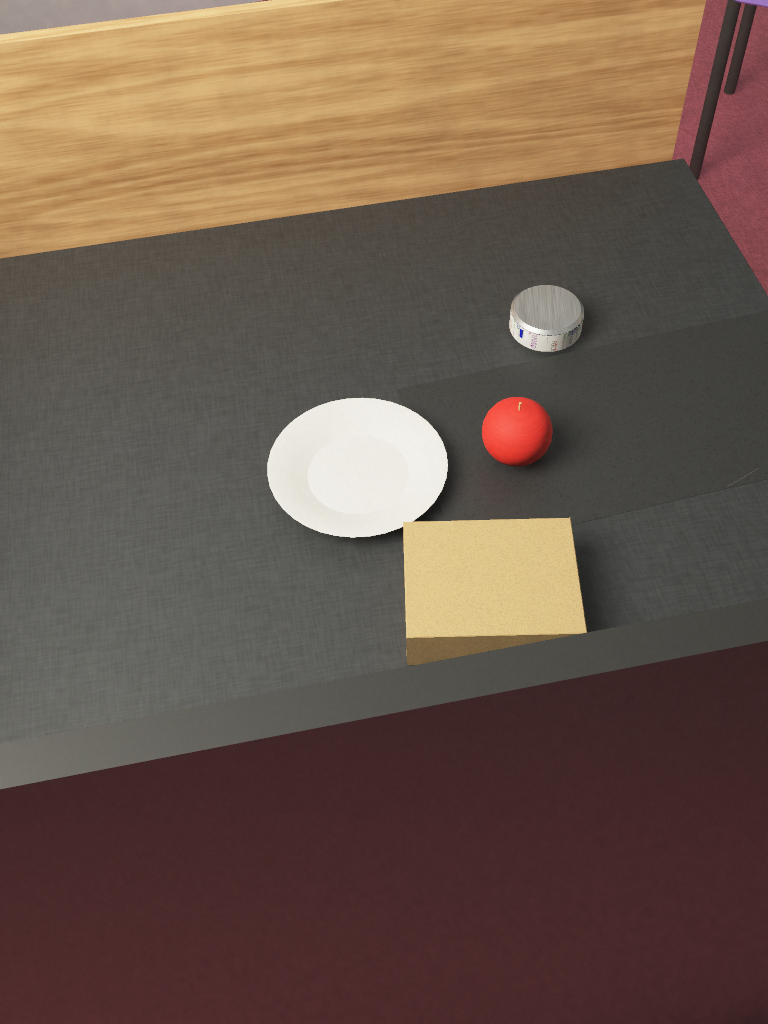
From the can at (546, 318), how far is the box at (488, 585)?
roughly 0.39 m
Give me the depth of the plate at (357, 467).
roughly 1.18 m
Tell me the distance between the camera and the surface at (301, 238).
roughly 1.42 m
Estimate the extra distance from the camera to the surface at (496, 321) compared with the box at (488, 585).
roughly 0.29 m
Could you estimate how far the surface at (388, 77) is from the camera?
roughly 1.38 m
Report the point-to-point distance between the surface at (288, 573) and the plate at (357, 467).
roughly 0.15 m
The can at (546, 318) is less than 3 m from camera, true? Write 1 for yes and 0 for no.
1
